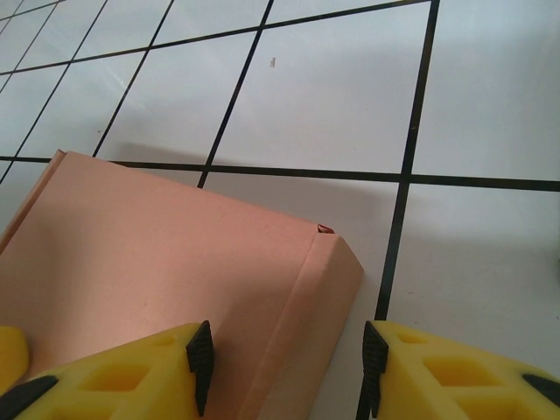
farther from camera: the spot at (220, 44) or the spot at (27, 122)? The spot at (27, 122).
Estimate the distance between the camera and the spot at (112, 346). 11.2 cm.
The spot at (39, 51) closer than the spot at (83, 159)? No.
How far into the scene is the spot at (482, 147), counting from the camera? 12.8 cm.
